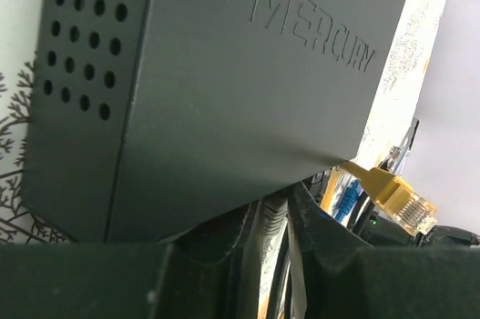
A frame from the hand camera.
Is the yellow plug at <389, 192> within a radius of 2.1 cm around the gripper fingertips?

no

